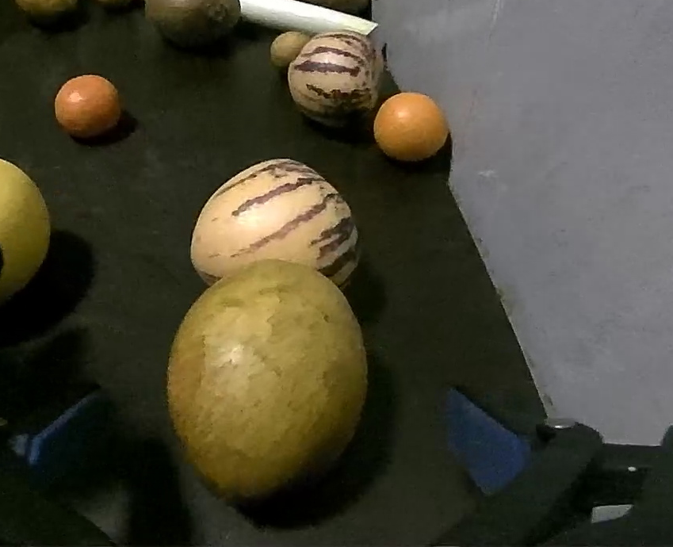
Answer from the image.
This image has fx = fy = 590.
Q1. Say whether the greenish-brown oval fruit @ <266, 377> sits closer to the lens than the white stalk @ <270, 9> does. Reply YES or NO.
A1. YES

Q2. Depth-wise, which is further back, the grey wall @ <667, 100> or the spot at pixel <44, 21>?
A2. the spot at pixel <44, 21>

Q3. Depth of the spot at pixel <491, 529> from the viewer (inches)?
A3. approx. 2.6 in

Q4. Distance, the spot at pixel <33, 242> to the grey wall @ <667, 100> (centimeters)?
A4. approx. 20.2 cm

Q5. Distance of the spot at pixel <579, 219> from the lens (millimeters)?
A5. approx. 185 mm

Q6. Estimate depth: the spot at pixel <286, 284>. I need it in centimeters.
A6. approx. 15.4 cm

